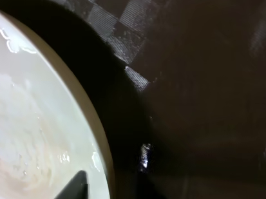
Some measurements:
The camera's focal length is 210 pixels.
Is the plate at (x=17, y=124) leftward or rightward of the gripper? Tell me briefly. Left, as far as I can tell.
What is the forward (approach-axis) distance from the jaw tips to the plate at (x=17, y=124)? Tell me briefly. Close to 2.7 cm.
